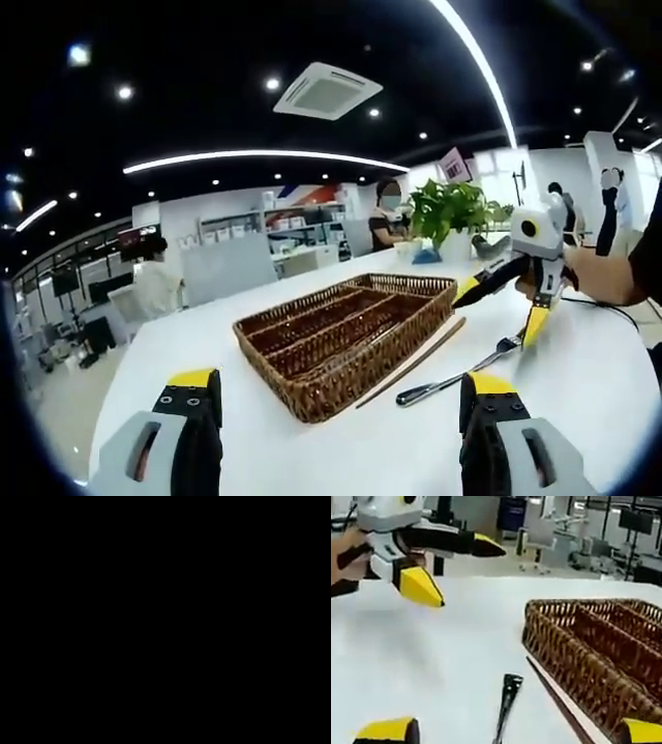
- Length of the straight line joining the brown chopstick located at 572,720 and the point at 593,500, in mm? Roughly is fine. Write numbers in words.
- six thousand one hundred thirteen millimetres
- How much more distant from the viewpoint is the point at 513,666 than the brown chopstick located at 572,720, in mm? Roughly is fine. Write numbers in words.
- seventy-six millimetres
- As seen in the photo, which lies farther from the camera: the point at 593,500 or the point at 541,654?
- the point at 593,500
- How far is the point at 604,684 from me, looking through this camera, in mm? Roughly is fine. Write numbers in words.
- one hundred seventy-seven millimetres
- Camera-to-point at 606,508 range, in mm? Roughly is fine. Write numbers in words.
- four thousand eight hundred fifty-nine millimetres
- Is the point at 480,743 nearer the camera than the point at 548,687, or is it the reverse?
- the point at 480,743
- How far is the point at 513,666 to the point at 606,508, in mm? Roughly is fine. Write numbers in words.
- five thousand eight hundred seventy-five millimetres
